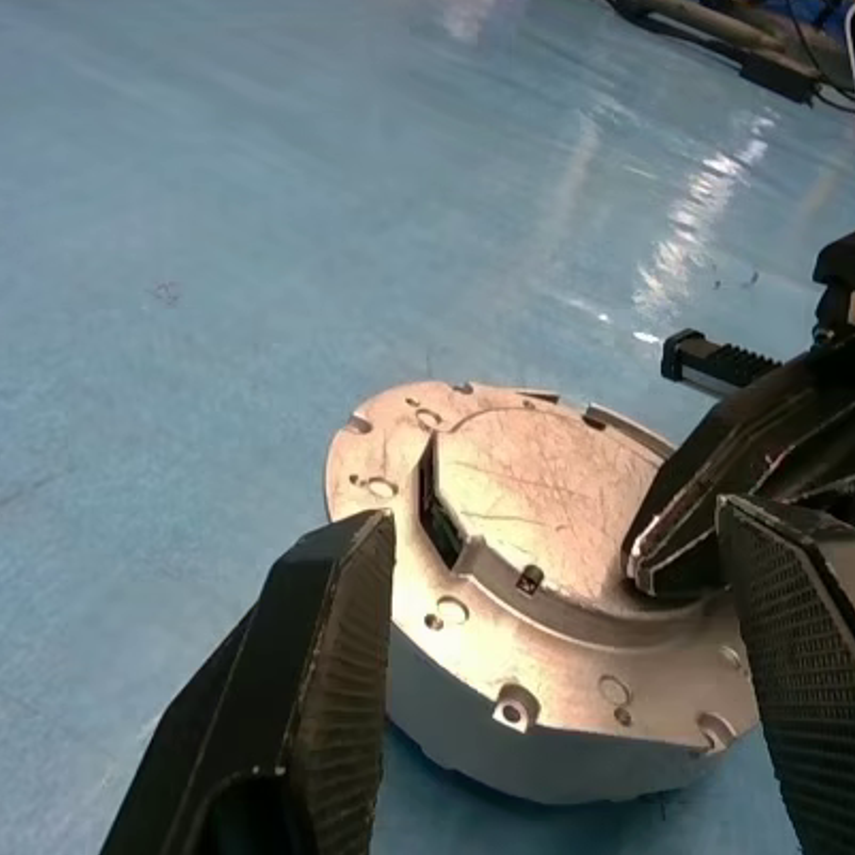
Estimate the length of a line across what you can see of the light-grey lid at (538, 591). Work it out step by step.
Actual size ≈ 8.7 cm
Edges: (476, 384), (602, 801)
Apparent size = √((602 − 476)² + (801 − 384)²) = 436 px
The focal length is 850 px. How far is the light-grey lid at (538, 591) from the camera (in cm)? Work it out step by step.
Depth = focal length × actual size ÷ apparent size = 850 × 8.7 ÷ 436 = 17.0 cm
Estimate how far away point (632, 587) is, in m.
0.141
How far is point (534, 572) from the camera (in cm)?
13.8
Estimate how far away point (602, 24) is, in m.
0.829
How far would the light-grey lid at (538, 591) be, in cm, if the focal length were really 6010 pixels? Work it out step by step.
Depth = focal length × actual size ÷ apparent size = 6010 × 8.7 ÷ 436 = 119.9 cm
